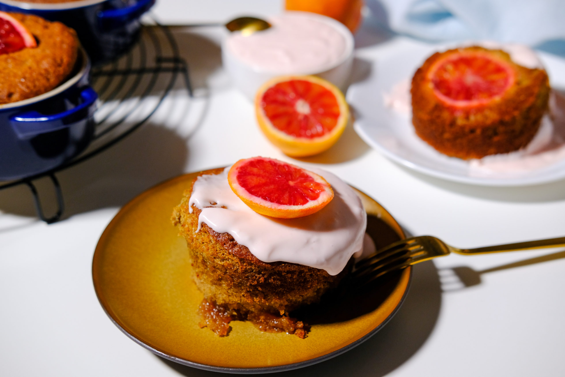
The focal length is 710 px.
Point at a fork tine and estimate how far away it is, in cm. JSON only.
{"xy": [387, 252], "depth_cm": 39.0}
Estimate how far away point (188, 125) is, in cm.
55.0
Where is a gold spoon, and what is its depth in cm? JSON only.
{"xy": [239, 25], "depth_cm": 57.9}
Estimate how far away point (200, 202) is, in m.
0.369
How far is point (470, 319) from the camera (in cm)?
39.5
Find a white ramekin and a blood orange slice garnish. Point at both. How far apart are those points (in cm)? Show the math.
White ramekin: at (258, 77), depth ≈ 54.0 cm
Blood orange slice garnish: at (278, 187), depth ≈ 36.3 cm
Gap in the image plane ≈ 8.6 cm
Depth gap = 54.0 − 36.3 = 17.7 cm
Distance = √(gap in the image plane² + depth gap²) = √(8.6² + 17.7²) = 19.7 cm
